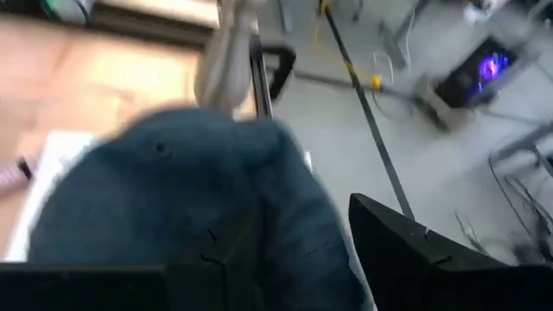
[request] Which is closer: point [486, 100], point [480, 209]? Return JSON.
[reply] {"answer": "point [480, 209]"}
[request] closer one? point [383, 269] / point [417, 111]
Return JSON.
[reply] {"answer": "point [383, 269]"}
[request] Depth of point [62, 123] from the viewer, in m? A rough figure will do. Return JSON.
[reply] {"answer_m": 0.4}
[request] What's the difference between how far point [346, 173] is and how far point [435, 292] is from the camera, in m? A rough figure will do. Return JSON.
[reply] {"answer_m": 1.5}
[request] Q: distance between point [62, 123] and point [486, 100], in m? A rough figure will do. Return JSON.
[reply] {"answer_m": 2.6}
